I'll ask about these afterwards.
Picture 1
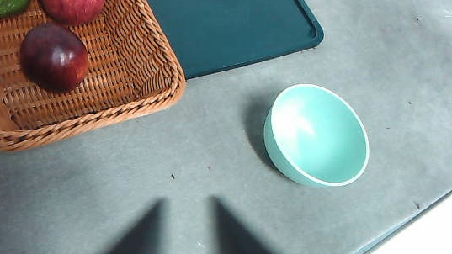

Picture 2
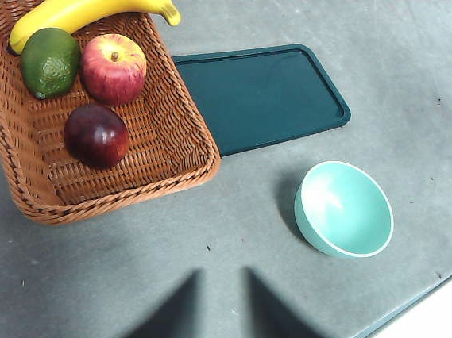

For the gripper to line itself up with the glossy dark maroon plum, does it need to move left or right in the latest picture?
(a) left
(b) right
a
